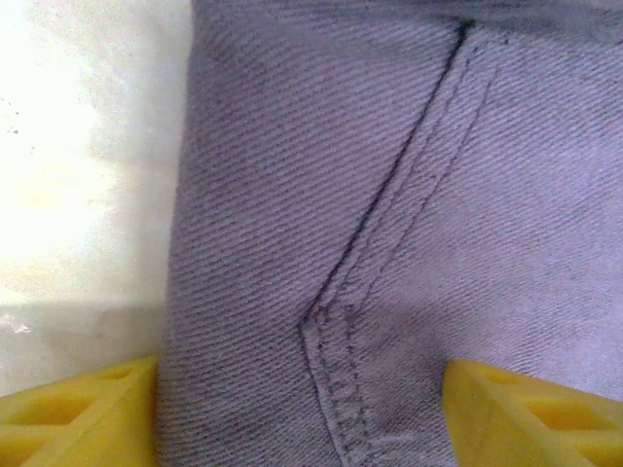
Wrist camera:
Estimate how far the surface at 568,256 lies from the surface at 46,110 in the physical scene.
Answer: About 123 mm
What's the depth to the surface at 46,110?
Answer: About 72 mm
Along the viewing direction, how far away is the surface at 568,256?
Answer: About 97 mm
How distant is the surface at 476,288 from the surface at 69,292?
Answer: About 93 mm
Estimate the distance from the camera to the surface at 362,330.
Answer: About 82 mm
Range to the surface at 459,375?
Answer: About 85 mm
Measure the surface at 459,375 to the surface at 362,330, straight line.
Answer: About 25 mm
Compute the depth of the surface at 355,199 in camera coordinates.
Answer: About 73 mm
